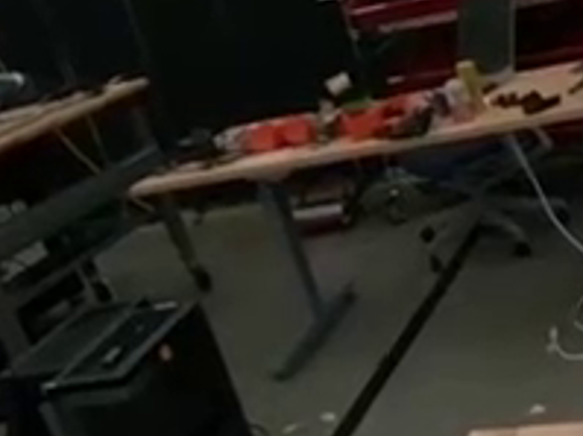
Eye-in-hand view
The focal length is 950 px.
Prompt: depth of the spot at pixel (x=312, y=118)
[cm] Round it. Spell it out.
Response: Three hundred forty-three centimetres.

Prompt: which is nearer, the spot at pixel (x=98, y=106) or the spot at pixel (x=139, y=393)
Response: The spot at pixel (x=139, y=393).

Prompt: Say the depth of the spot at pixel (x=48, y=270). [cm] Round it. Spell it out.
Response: Four hundred three centimetres.

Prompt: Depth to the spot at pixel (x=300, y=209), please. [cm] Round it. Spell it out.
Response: Five hundred twenty-seven centimetres.

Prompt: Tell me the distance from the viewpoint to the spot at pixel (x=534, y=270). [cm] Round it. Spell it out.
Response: Three hundred sixty-eight centimetres.

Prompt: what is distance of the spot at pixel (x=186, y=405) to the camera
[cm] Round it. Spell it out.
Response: Two hundred seventy centimetres.

